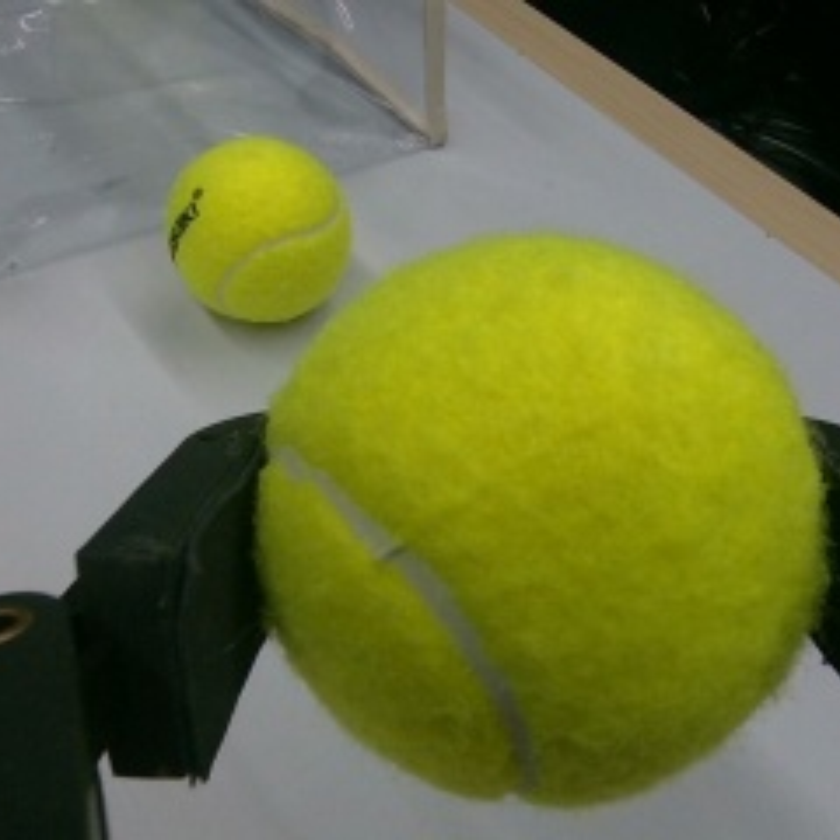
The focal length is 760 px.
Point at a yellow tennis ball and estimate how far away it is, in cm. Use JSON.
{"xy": [540, 516], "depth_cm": 6.8}
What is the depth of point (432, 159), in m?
0.388
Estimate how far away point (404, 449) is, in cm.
7.1
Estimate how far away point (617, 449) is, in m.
0.068
